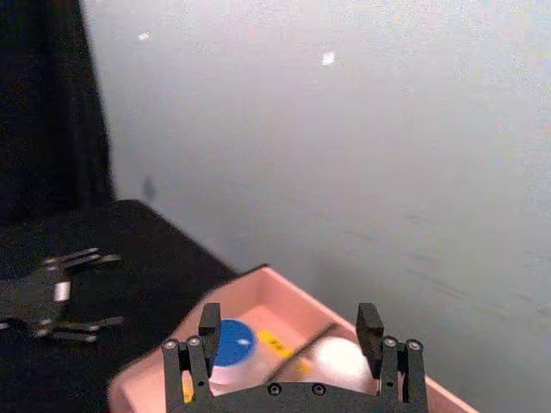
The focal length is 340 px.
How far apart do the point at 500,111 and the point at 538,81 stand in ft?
0.097

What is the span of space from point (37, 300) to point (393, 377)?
0.342 meters

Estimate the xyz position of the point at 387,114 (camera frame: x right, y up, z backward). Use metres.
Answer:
(0.113, 0.091, -0.333)

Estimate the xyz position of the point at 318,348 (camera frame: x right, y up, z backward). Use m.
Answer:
(0.030, -0.094, -0.223)

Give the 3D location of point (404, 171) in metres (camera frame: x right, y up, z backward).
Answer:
(0.131, 0.035, -0.338)

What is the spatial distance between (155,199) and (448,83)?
2.194ft

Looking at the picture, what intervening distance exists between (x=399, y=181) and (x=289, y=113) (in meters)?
0.163

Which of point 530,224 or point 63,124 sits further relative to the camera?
point 63,124

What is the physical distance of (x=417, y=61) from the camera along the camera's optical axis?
0.299 metres

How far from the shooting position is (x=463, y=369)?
1.145 feet

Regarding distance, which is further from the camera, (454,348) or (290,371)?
(454,348)

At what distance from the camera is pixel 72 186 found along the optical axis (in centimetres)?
89.4

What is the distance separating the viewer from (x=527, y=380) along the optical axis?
0.307 meters

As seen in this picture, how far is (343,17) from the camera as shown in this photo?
0.339m

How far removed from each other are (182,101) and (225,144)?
0.134 m

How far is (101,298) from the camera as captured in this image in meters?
0.526

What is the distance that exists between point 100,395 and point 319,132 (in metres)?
0.394

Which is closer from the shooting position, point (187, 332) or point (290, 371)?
point (290, 371)

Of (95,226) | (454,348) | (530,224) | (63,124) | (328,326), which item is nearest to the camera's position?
(530,224)

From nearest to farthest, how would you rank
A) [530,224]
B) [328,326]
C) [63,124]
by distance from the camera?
1. [530,224]
2. [328,326]
3. [63,124]

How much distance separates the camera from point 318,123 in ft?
1.304

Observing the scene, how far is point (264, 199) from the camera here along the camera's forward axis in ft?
1.662

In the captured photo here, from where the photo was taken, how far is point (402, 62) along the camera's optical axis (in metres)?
0.309
